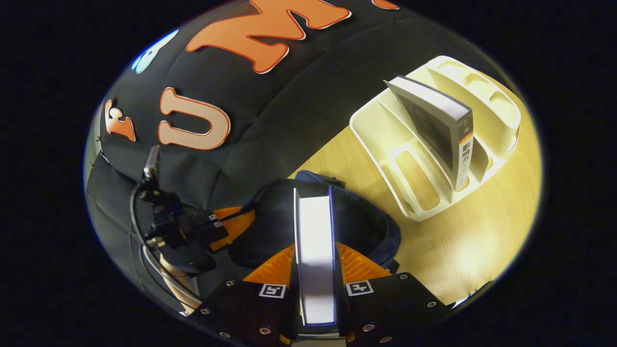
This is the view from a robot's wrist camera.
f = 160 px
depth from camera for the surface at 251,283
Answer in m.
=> I'd estimate 0.07 m.
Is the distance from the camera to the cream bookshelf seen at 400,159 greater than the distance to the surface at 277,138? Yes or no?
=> no
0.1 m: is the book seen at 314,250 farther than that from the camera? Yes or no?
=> yes
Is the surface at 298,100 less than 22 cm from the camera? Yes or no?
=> no
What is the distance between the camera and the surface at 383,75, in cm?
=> It's about 36 cm away.
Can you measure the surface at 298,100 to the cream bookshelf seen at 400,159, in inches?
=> Roughly 14 in in a straight line.
